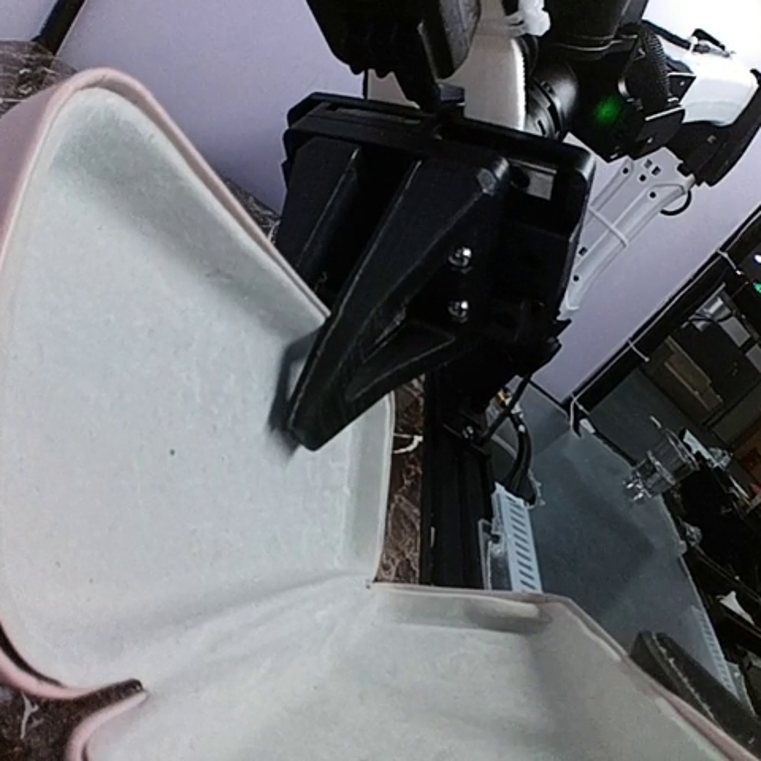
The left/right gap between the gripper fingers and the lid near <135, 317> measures forty-nine millimetres left.
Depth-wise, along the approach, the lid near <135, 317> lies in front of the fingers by eight millimetres.
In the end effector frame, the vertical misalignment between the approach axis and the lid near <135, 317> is sixty-six millimetres up.
